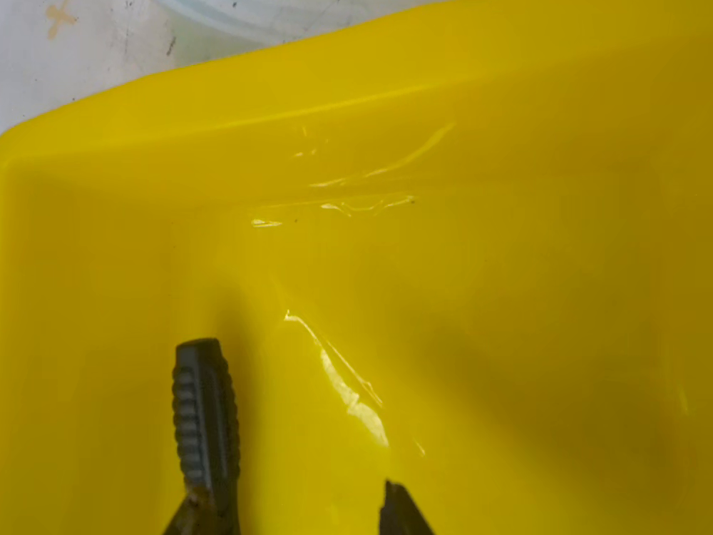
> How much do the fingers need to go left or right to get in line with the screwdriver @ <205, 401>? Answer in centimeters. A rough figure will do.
left 3
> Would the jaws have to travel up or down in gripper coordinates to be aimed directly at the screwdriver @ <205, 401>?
down
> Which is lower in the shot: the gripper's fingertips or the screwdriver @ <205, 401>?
the gripper's fingertips
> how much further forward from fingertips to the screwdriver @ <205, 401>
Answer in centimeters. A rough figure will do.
5
